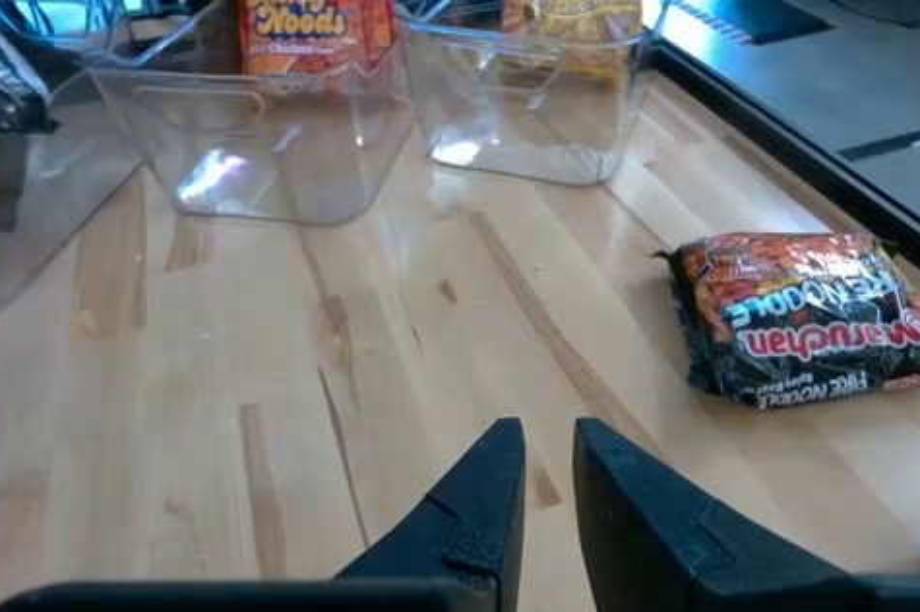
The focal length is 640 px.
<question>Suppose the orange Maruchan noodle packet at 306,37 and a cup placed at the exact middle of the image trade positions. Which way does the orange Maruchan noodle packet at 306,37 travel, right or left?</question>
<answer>Right.</answer>
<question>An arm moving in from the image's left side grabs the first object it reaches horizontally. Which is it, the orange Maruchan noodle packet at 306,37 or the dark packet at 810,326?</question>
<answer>The orange Maruchan noodle packet.</answer>
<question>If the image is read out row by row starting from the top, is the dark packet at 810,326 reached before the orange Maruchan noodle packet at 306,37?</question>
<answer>No.</answer>
